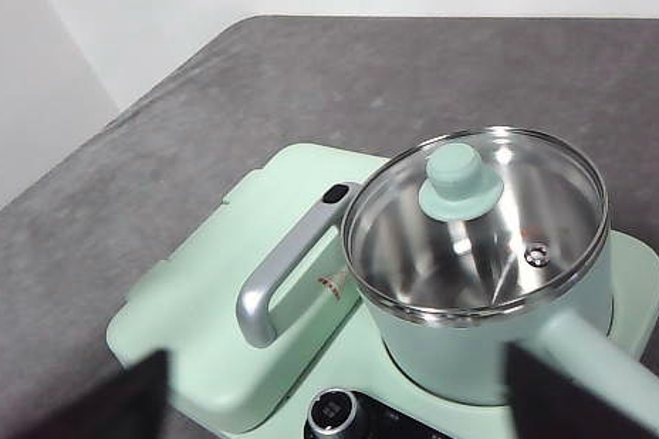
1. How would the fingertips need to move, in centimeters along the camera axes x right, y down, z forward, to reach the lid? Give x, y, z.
(8.4, -2.4, 24.5)
